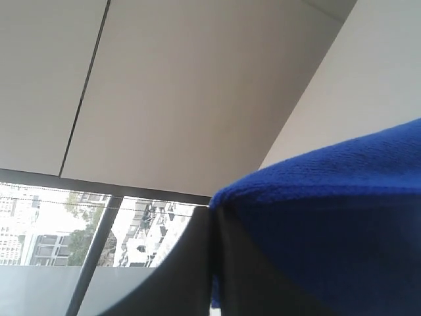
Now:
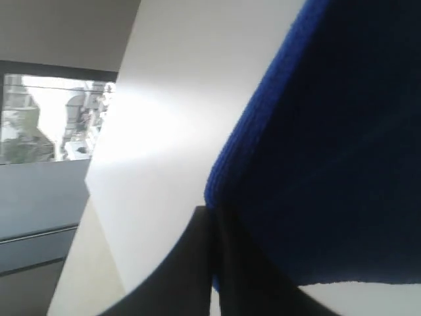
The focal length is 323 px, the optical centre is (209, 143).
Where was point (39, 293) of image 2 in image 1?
out of view
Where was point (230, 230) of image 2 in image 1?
on the gripper
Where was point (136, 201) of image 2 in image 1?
out of view
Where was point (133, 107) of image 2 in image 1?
hidden
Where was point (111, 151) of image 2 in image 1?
hidden
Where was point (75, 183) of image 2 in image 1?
hidden
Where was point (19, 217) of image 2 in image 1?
out of view
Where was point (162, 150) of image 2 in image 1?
hidden
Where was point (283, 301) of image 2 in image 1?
on the gripper
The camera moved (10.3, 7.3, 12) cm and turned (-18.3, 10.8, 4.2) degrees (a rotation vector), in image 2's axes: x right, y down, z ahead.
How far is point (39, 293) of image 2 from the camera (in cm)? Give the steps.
In image 1: out of view, so can't triangulate
Estimated depth ≈ 225.2 cm
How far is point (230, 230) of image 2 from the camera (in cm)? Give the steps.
In image 1: it moves with the camera, so can't triangulate
Estimated depth ≈ 9.6 cm
